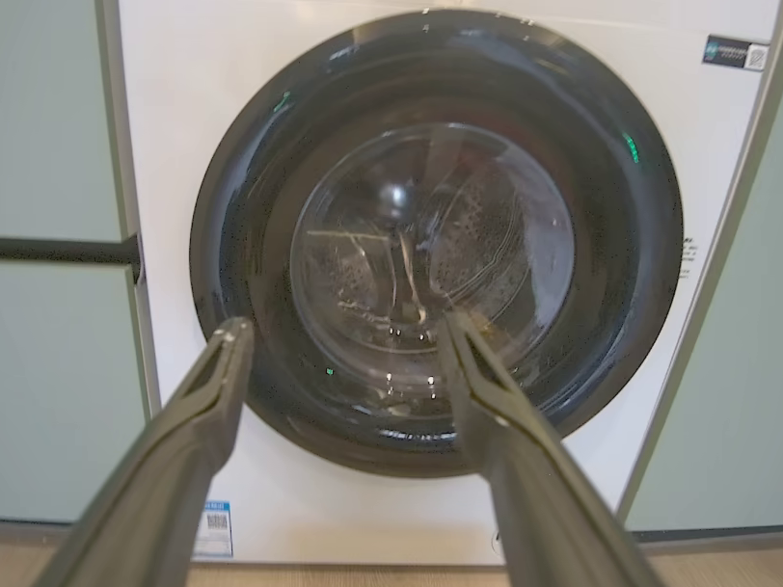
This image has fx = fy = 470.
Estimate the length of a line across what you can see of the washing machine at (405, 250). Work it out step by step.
Actual size: about 61.2 cm
Opposite edges: (143, 250), (708, 250)
Size in pixels = 708 - 143 = 565 px
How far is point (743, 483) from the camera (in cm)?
66.9
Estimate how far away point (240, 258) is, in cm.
47.3
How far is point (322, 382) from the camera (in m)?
0.541
